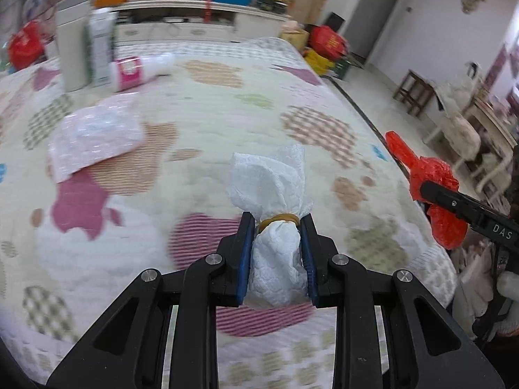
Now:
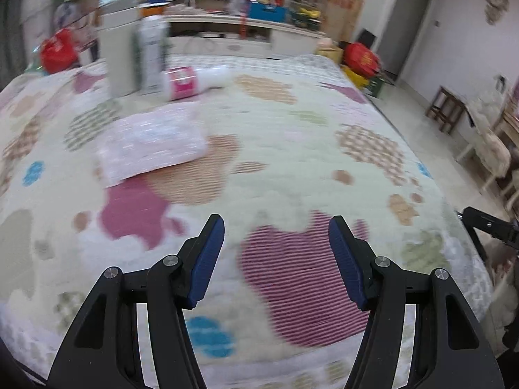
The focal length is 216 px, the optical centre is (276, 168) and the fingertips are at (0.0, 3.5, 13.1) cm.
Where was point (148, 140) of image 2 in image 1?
[91, 134]
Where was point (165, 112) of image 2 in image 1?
[107, 105]
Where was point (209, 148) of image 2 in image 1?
[149, 137]
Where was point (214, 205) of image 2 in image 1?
[148, 194]
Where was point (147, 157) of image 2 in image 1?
[90, 151]
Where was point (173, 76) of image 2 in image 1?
[120, 67]
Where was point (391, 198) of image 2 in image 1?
[337, 181]
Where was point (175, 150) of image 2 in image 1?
[114, 142]
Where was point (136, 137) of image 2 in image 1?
[80, 132]
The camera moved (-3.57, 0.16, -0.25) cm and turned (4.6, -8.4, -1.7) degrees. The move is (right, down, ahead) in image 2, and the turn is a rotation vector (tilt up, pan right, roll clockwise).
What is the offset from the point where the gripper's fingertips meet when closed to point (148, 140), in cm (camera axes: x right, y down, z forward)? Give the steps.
In image 1: (91, 134)
Lens distortion: too large to triangulate
Depth by eye ≈ 19.1 cm
Right of the camera ≈ -12.9 cm
Down from the camera ≈ -2.9 cm
From the fingertips = (right, down, depth) - fingertips = (-12.9, -2.9, 19.1) - (0.0, 3.5, 13.1) = (-12.9, -6.4, 6.0) cm
Between the fingers? no
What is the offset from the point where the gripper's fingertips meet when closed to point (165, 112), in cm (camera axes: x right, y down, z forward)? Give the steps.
In image 1: (107, 105)
Lens distortion: too large to triangulate
Depth by eye ≈ 20.6 cm
Right of the camera ≈ -11.9 cm
Down from the camera ≈ -6.1 cm
From the fingertips = (right, down, depth) - fingertips = (-11.9, -6.1, 20.6) - (0.0, 3.5, 13.1) = (-11.9, -9.6, 7.5) cm
Between the fingers? no
